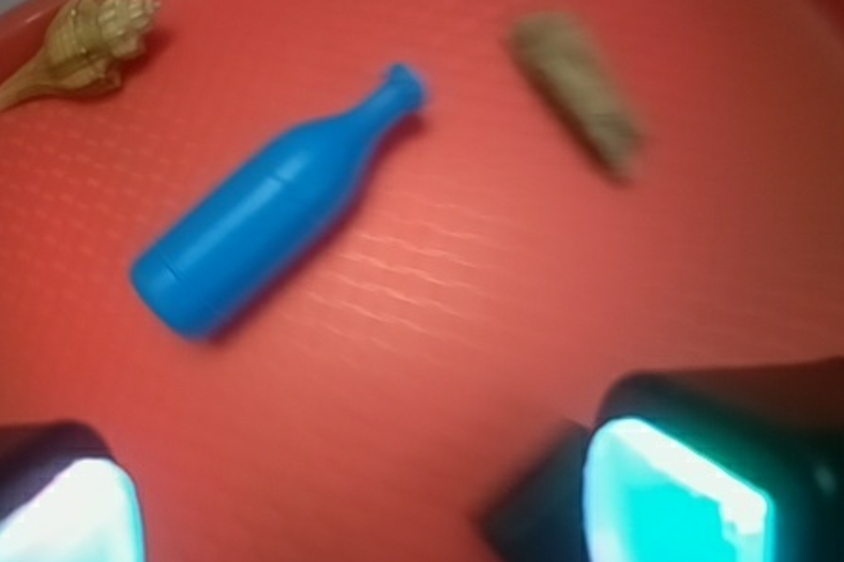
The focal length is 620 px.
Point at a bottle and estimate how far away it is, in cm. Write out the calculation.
Location: (267, 211)
Endpoints: (157, 313), (419, 80)
Size in pixels = sqrt((419 - 157)^2 + (313 - 80)^2) = 351 px
True size: about 11.5 cm
Distance from the camera = focal length * true size / size in pixels = 620 * 11.5 / 351 = 20.3 cm
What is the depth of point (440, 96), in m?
0.221
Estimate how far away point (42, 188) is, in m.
0.229
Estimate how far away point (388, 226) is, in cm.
21.1
